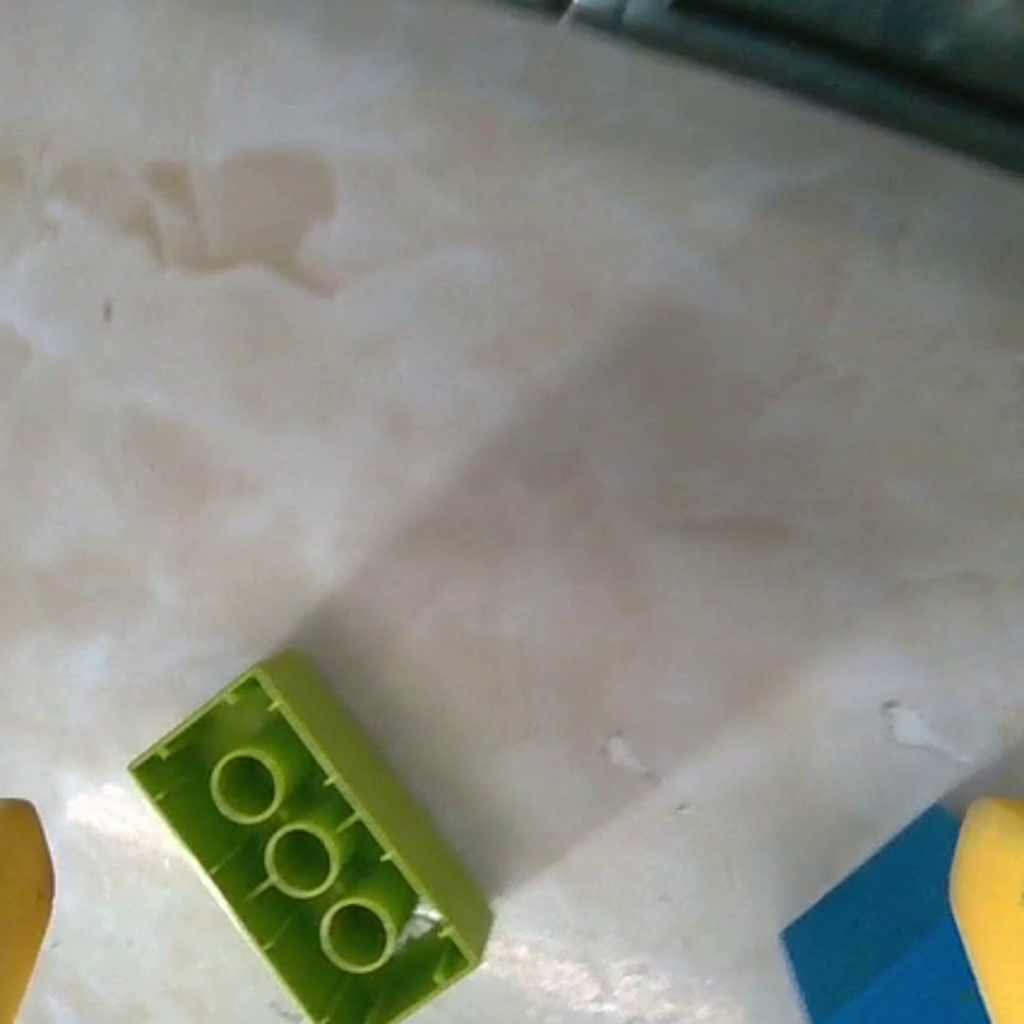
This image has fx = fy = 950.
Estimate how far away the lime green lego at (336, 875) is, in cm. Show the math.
Actual size ≈ 6.4 cm
Edge pixels: (207, 704), (429, 998)
Size in pixels = sqrt((429 - 207)^2 + (998 - 704)^2) = 368 px
Depth = focal length * actual size / size in pixels = 950 * 6.4 / 368 = 16.5 cm
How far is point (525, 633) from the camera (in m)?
0.180
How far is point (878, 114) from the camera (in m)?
0.144
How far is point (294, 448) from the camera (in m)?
0.186
